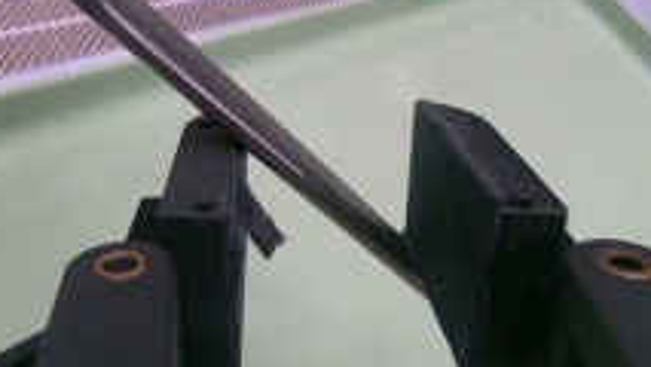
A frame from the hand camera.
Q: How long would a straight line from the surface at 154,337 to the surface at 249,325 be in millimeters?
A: 96 mm
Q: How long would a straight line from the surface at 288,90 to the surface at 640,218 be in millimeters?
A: 149 mm
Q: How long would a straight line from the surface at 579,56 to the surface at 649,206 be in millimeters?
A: 81 mm
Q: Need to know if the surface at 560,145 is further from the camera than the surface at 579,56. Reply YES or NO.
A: NO
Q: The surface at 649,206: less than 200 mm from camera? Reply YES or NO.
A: NO
